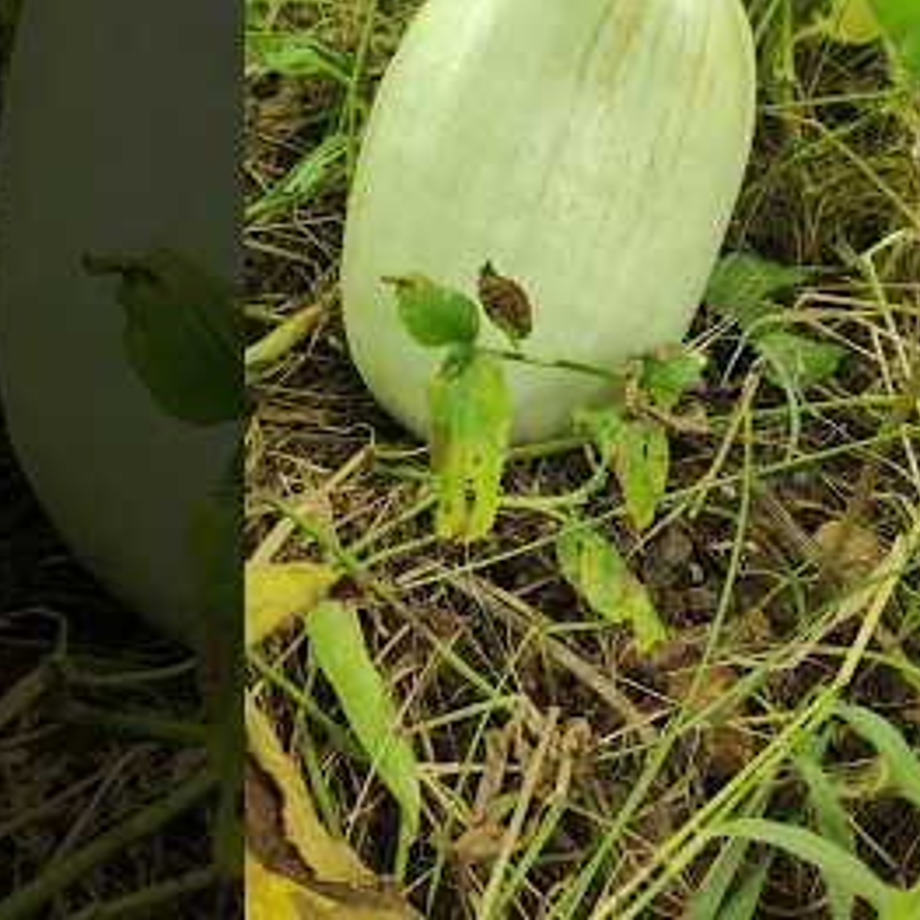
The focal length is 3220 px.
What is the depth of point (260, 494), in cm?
152.1
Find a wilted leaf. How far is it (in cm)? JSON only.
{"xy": [365, 708], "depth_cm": 152.8}
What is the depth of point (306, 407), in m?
1.539
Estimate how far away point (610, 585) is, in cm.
155.5
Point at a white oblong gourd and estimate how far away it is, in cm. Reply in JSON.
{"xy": [554, 152], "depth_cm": 153.8}
